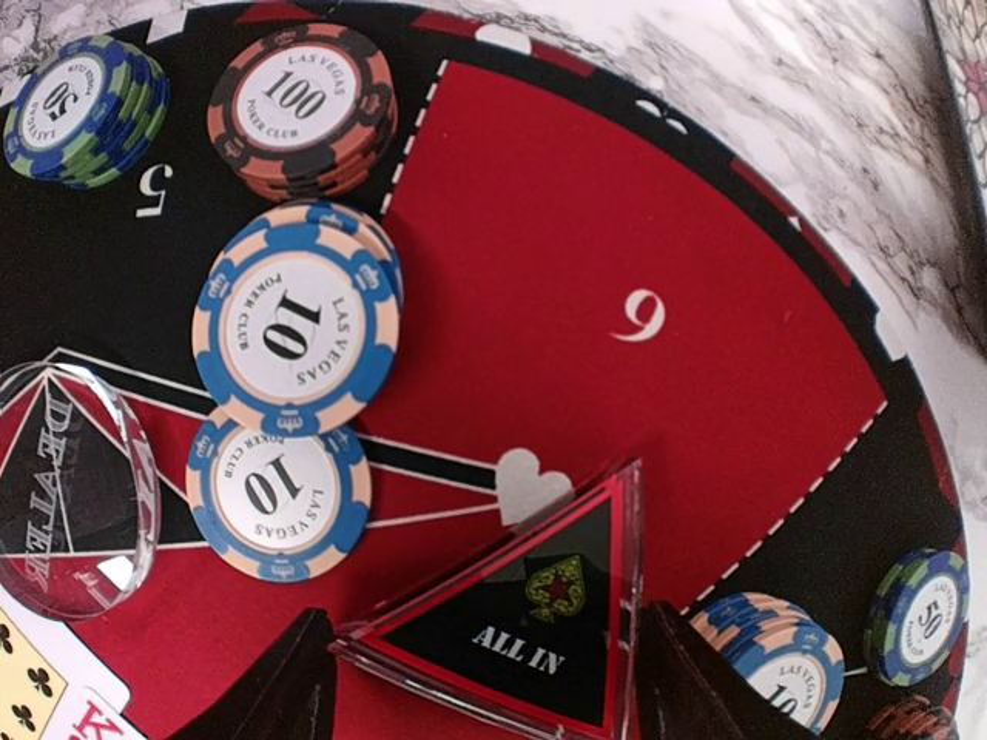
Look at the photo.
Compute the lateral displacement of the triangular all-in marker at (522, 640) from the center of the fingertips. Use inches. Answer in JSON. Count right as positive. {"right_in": 0.3}
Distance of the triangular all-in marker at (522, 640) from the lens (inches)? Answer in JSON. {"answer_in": 3.8}
